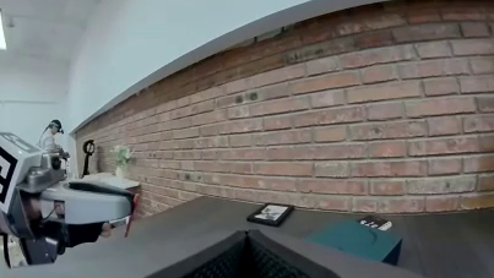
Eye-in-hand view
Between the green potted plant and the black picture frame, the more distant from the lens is the green potted plant.
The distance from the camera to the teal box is thirty-one centimetres.
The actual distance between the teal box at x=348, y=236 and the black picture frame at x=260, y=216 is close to thirty-two centimetres.
